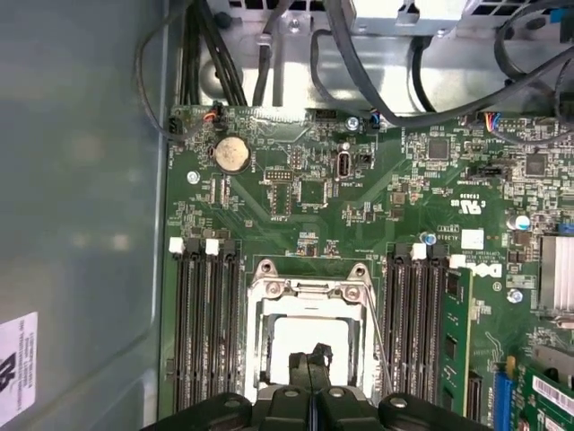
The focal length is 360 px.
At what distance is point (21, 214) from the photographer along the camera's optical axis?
0.10 m

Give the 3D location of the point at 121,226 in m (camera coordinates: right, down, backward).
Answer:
(-0.078, 0.003, -0.168)

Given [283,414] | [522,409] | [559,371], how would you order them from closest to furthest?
[283,414]
[559,371]
[522,409]

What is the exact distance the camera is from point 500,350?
0.694 feet

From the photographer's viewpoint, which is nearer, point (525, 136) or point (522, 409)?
point (522, 409)

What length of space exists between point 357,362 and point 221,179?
0.14 m

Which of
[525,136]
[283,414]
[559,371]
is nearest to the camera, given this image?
[283,414]

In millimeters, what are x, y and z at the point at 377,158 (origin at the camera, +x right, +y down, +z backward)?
(55, -37, -214)

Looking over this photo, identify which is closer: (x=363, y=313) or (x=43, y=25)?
(x=43, y=25)

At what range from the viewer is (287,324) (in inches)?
8.14

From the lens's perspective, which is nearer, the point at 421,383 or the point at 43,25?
the point at 43,25

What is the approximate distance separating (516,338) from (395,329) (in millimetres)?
73

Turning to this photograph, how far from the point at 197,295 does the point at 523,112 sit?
0.23m

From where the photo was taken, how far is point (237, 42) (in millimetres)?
233

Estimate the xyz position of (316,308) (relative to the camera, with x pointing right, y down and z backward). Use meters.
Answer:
(0.018, 0.051, -0.207)

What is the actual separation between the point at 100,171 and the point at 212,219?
78 mm

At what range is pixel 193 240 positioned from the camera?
19.8 centimetres

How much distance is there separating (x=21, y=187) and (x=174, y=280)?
12.2cm

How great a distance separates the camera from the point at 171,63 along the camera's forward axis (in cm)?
22.1

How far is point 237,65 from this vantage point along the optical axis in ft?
0.76

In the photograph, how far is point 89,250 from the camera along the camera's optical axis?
0.14 m

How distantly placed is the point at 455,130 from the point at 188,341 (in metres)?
0.21

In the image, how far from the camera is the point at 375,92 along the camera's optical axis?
0.17m
